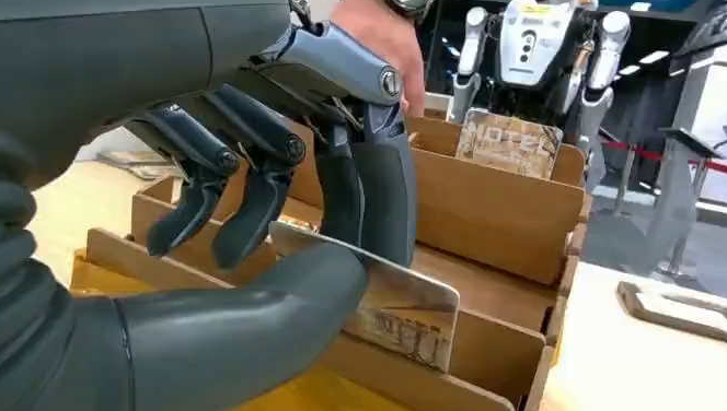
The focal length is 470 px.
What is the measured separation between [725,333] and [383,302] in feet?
1.253

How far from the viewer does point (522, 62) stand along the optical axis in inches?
72.36

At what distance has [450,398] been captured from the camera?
0.455ft

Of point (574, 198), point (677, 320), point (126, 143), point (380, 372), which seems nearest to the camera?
point (380, 372)

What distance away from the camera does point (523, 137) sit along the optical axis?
0.253 m

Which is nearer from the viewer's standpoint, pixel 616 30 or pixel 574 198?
pixel 574 198

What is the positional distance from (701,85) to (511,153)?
597.3 centimetres

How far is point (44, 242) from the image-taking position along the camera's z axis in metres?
0.337

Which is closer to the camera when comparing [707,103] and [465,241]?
[465,241]

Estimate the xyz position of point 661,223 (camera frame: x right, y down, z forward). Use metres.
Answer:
(1.837, 0.110, 2.884)

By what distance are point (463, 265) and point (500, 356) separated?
95 mm

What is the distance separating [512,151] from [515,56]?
1773mm

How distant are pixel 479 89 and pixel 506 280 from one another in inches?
79.16

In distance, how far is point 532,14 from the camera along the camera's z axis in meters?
1.814

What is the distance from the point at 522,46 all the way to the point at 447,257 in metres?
1.806

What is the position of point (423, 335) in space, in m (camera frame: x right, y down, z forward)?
(0.017, 0.037, 0.135)

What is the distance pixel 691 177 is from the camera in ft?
9.573

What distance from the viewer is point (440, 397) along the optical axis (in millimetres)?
140

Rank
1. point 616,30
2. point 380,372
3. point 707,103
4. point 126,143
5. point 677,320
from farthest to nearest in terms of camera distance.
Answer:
point 707,103 > point 616,30 > point 126,143 > point 677,320 > point 380,372

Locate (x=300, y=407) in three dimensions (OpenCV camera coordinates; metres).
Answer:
(-0.021, 0.069, 0.161)

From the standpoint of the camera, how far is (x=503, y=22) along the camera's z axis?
74.71 inches

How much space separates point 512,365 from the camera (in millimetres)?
156

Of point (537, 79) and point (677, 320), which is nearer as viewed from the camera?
point (677, 320)
